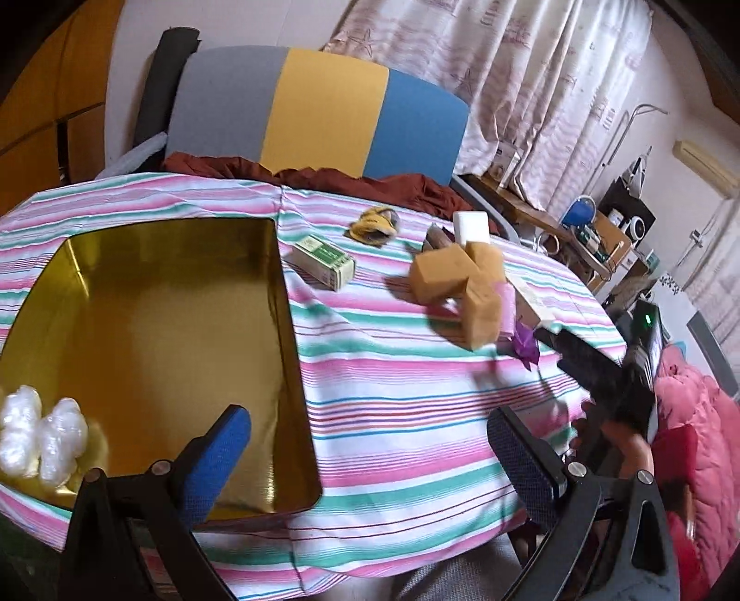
| distance between the point at (274,93) and the yellow wrapper at pixel (375,224) | 771 mm |
| true distance the white block at pixel (471,227) to the dark red cloth at pixel (324,180) | 298 mm |
| dist the small green-white box at pixel (324,264) to the gold tray at pixel (139,241) | 221 mm |
| nearest to cam (the dark red cloth at pixel (324,180)|the yellow wrapper at pixel (375,224)) | the yellow wrapper |
| farther item, the white block at pixel (471,227) vs the small green-white box at pixel (324,264) | the white block |
| the gold tray at pixel (139,241) distance from lens | 233 mm |
| Euclidean distance the point at (456,302) to the point at (564,205) | 1695 mm |
